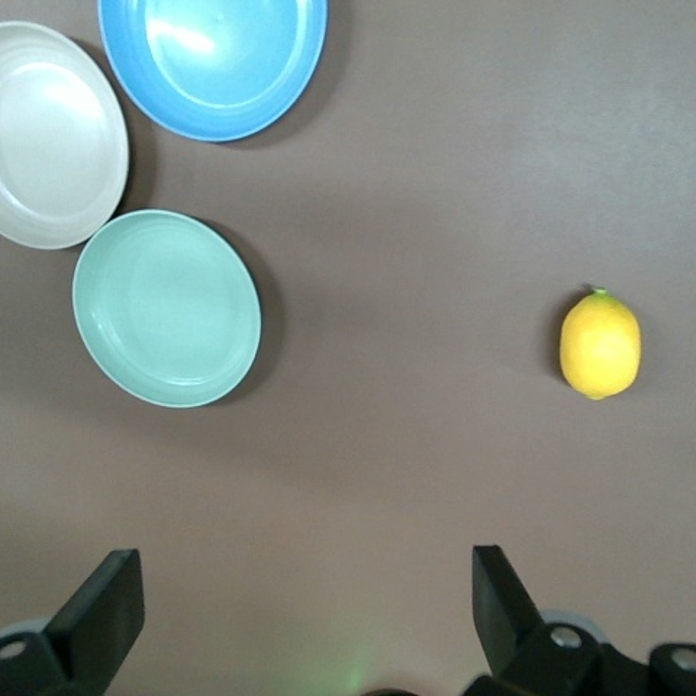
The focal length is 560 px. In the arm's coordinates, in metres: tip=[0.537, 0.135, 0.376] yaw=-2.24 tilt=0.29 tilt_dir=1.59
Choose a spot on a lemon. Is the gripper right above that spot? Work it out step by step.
Lemon: pixel (601, 340)
Spot straight below the gripper: (422, 294)
Error right in the image ≈ 0.145 m
Error up in the image ≈ -0.020 m
Image right, in the arm's axes = (cos(yaw), sin(yaw)) = (cos(-2.24), sin(-2.24)) = (-0.620, -0.784)
Image up, in the arm's axes = (-sin(yaw), cos(yaw)) = (0.784, -0.620)
Move = error right × image right + error up × image up = 0.145 × (-0.620, -0.784) + (-0.020) × (0.784, -0.620) = (-0.106, -0.101) m
New position = tip + move = (0.537, 0.135) + (-0.106, -0.101) = (0.431, 0.034) m
Length of the move = √((-0.106)² + (-0.101)²) = 0.146 m
Lined up (within 0.02 m)? 0.146 ≥ 0.02, so no
